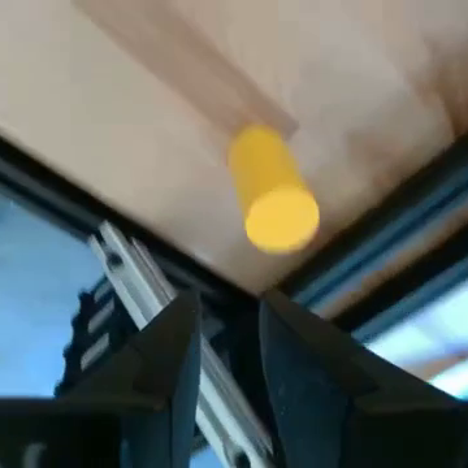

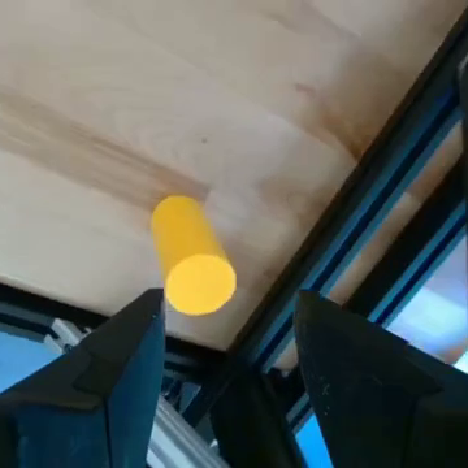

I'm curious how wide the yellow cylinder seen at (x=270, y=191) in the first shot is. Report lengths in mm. Best guess: 27 mm.
